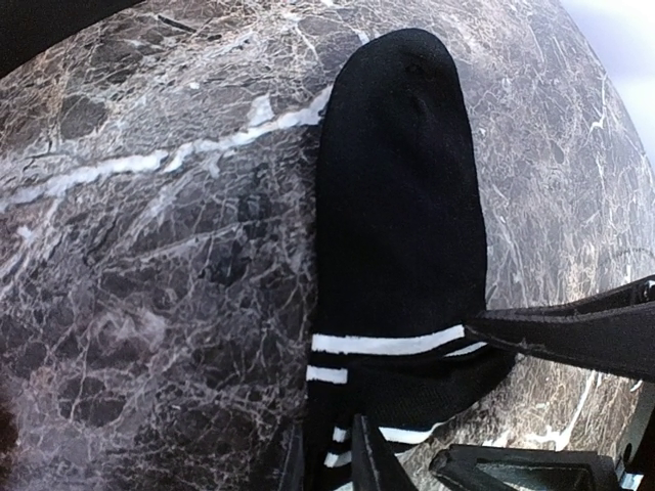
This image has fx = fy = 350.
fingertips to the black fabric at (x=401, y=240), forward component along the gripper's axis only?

Still 0.047 m.

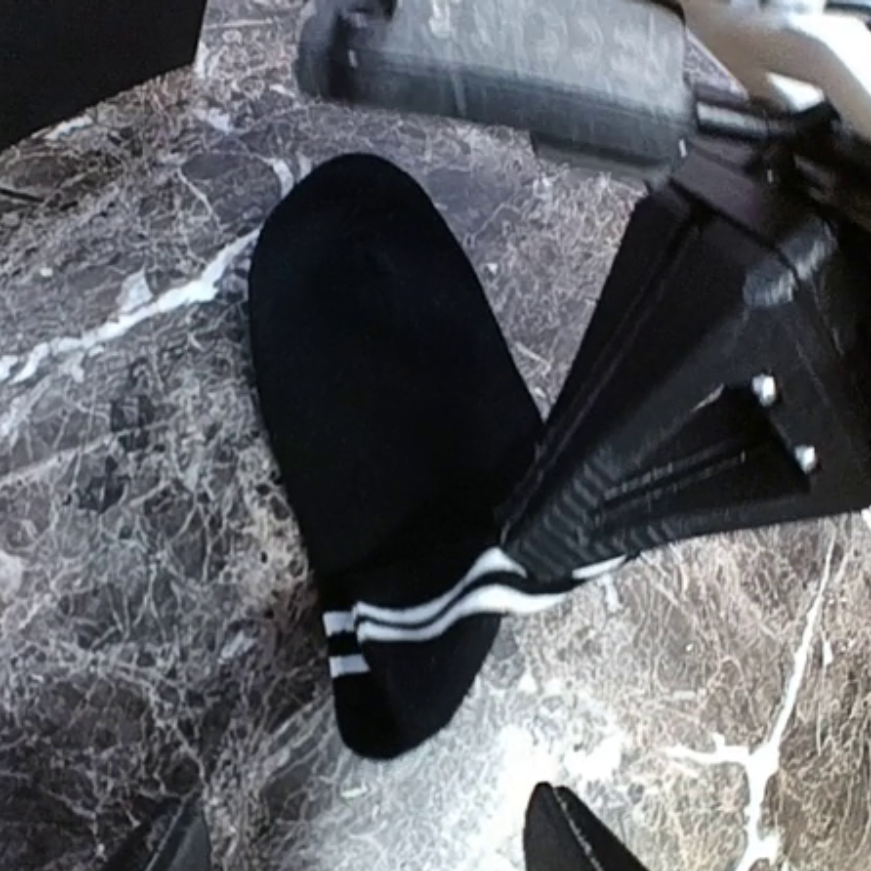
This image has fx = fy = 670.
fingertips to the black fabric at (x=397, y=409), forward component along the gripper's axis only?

Still 0.091 m.

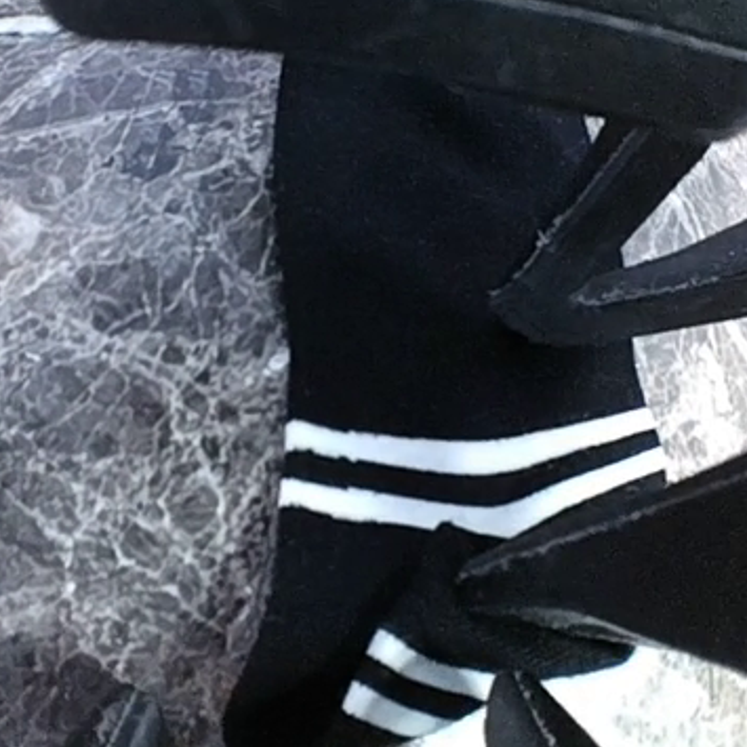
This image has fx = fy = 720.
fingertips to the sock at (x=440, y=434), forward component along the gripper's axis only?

Still 0.042 m.

